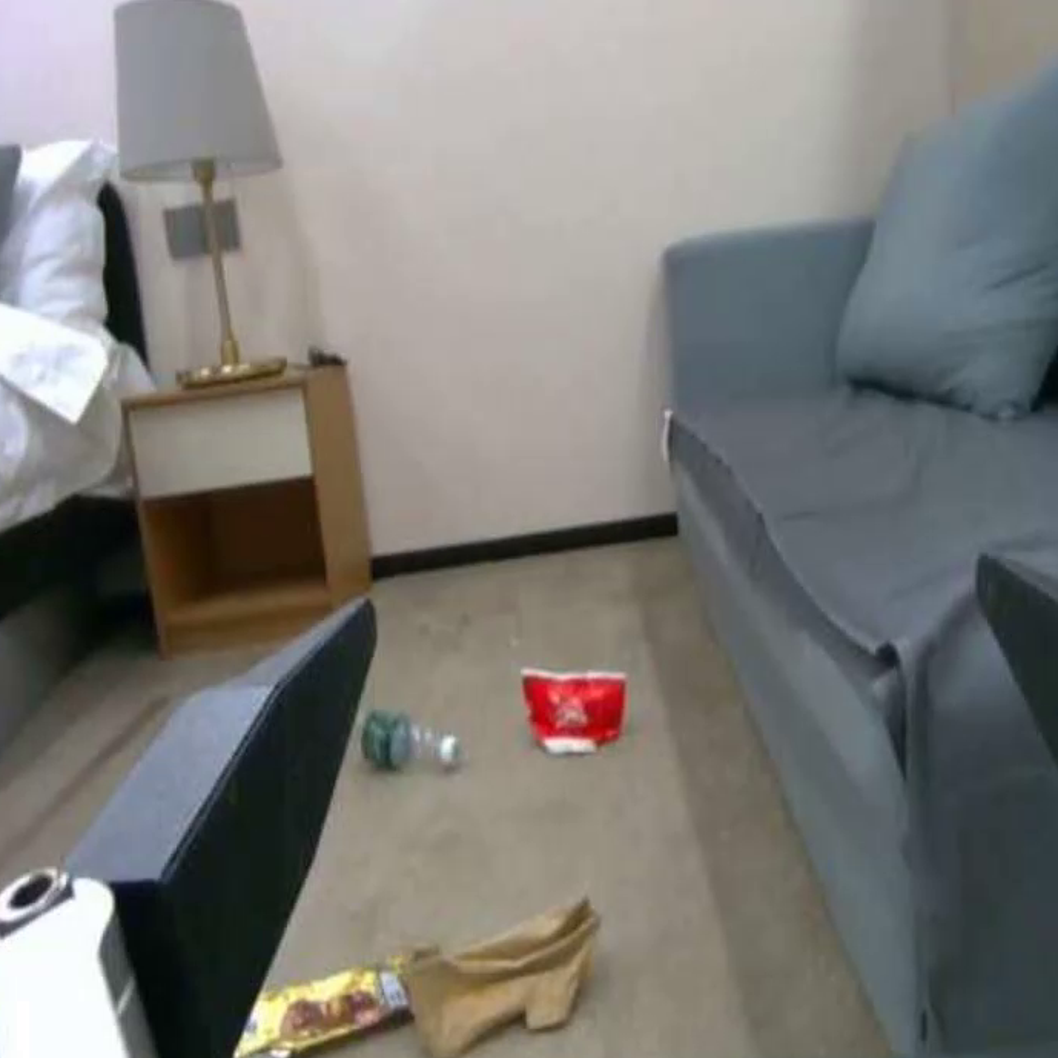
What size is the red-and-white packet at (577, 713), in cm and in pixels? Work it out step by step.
Real size ≈ 14.4 cm
Edge pixels: (528, 711), (622, 715)
Size in pixels = √((622 − 528)² + (715 − 711)²) = 94 px
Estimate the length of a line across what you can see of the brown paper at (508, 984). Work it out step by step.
Real size ≈ 16.9 cm
Edge pixels: (415, 1017), (592, 955)
Size in pixels = √((592 − 415)² + (1017 − 955)²) = 188 px
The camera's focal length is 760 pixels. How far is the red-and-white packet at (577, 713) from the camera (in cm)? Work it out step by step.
Distance = focal length × real size ÷ size in pixels = 760 × 14.4 ÷ 94 = 116.4 cm
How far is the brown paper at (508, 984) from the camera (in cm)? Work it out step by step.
Distance = focal length × real size ÷ size in pixels = 760 × 16.9 ÷ 188 = 68.3 cm
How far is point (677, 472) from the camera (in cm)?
152.1
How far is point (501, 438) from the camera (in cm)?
198.7
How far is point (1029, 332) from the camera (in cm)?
117.0
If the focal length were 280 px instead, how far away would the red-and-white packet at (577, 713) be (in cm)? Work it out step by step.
Distance = focal length × real size ÷ size in pixels = 280 × 14.4 ÷ 94 = 42.9 cm
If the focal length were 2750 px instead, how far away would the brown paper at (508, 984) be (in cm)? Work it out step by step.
Distance = focal length × real size ÷ size in pixels = 2750 × 16.9 ÷ 188 = 247.2 cm
